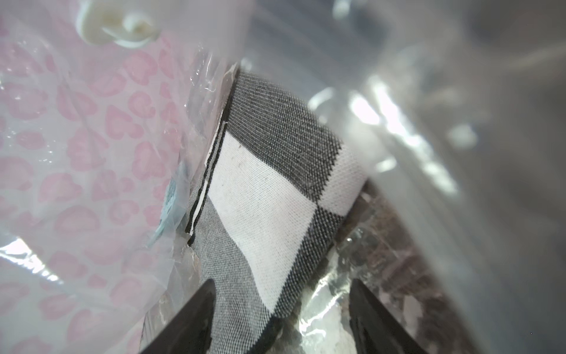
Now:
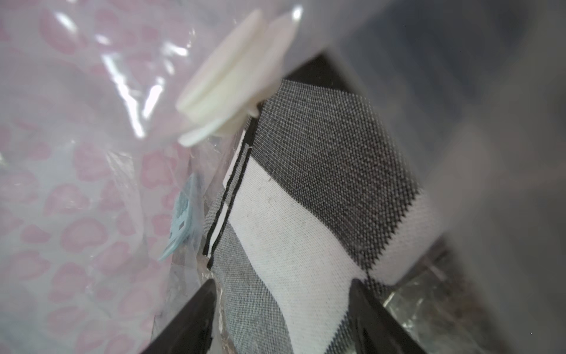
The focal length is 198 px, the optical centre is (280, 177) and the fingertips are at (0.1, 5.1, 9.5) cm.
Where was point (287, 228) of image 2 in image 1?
[253, 187]
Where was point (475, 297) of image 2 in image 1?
[390, 210]
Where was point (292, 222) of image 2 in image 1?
[257, 180]
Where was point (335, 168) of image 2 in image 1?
[290, 123]
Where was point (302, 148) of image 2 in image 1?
[265, 112]
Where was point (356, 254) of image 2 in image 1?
[308, 191]
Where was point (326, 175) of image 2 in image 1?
[284, 131]
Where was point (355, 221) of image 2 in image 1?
[305, 164]
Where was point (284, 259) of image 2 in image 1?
[251, 216]
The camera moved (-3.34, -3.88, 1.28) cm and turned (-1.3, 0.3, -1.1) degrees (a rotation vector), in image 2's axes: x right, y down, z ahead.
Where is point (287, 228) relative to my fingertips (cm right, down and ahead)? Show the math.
In image 1: (253, 187)
Lens distortion: small
Without the rotation = (253, 187) rotated by (1.3, -0.3, 1.1) degrees = (252, 182)
Disparity in y = 182 - 228 = -46 px
Pixels from centre = 182 - 177 = 5 px
Depth = (focal length * move down - pixels from centre * move ahead) / disparity = (198 * (-3.88) - 5 * 1.28) / (-46) = (-768.24 - 6.4) / (-46) = -774.64 / (-46) = 16.8 cm
Right of the camera: about 0.6 cm
Down from the camera: about 4.0 cm
From the fingertips = (right, down, depth) - fingertips = (0.6, 4.0, 16.8) - (0.1, 5.1, 9.5) = (0.5, -1.1, 7.3) cm
If I closed now, would that point be between the fingertips? no
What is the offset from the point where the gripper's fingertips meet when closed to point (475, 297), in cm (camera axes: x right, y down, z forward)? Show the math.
In image 1: (390, 210)
Lens distortion: small
Without the rotation = (390, 210) rotated by (1.3, -0.3, 1.1) degrees = (388, 207)
Disparity in y = 207 - 297 = -90 px
Pixels from centre = 207 - 177 = 30 px
Depth = (focal length * move down - pixels from centre * move ahead) / disparity = (198 * (-3.88) - 30 * 1.28) / (-90) = (-768.24 - 38.4) / (-90) = -806.64 / (-90) = 9.0 cm
Right of the camera: about 8.8 cm
Down from the camera: about 5.1 cm
From the fingertips = (right, down, depth) - fingertips = (8.8, 5.1, 9.0) - (0.1, 5.1, 9.5) = (8.7, 0.0, -0.5) cm
If I closed now, would that point be between the fingertips? no
